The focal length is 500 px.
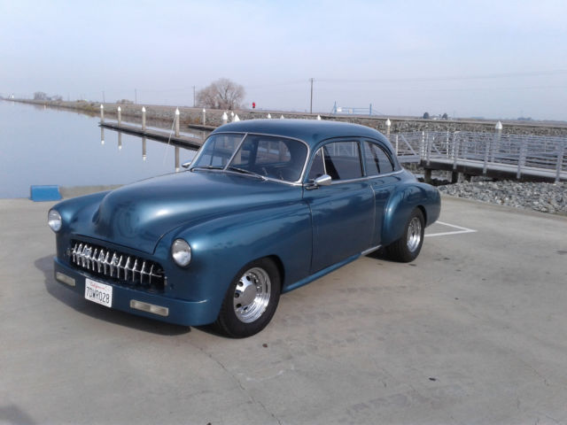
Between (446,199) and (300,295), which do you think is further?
(446,199)

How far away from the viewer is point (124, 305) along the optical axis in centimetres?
346

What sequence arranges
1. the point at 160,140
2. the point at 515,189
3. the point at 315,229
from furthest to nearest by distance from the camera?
the point at 160,140
the point at 515,189
the point at 315,229

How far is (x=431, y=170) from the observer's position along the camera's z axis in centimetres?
2202

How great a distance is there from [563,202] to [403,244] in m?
8.71

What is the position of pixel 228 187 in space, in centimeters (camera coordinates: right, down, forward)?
(-46, -21, 412)

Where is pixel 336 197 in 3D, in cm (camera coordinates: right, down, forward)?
(48, -14, 454)

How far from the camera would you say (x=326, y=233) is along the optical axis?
14.3 feet

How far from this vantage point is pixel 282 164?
178 inches

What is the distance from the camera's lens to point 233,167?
461cm

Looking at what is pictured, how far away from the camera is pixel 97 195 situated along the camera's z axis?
447cm

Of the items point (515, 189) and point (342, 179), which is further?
point (515, 189)

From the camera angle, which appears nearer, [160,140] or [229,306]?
[229,306]

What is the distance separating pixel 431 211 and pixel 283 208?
2930mm

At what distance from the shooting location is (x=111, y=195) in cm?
390

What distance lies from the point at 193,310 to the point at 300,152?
1830 millimetres

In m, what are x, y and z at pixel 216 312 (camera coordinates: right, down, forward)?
(-0.46, 0.69, 3.43)

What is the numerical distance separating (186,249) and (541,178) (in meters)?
15.8

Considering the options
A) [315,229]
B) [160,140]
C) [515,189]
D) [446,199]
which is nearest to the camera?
[315,229]

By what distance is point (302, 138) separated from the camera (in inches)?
179

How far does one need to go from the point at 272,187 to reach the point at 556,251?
4.48 metres

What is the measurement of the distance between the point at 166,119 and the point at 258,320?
6003cm

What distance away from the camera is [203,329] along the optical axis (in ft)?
12.7
